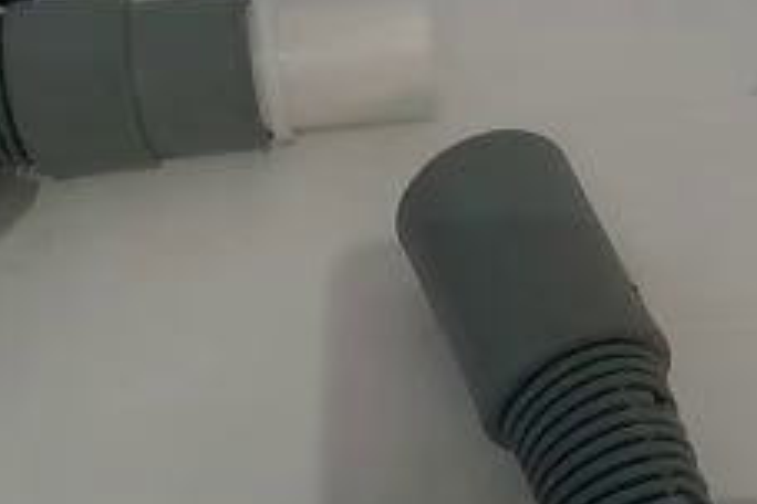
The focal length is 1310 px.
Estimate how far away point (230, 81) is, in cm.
18.8
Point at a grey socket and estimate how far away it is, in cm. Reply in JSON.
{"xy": [509, 243], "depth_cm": 16.7}
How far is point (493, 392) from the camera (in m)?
0.163
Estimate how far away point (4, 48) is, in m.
0.182
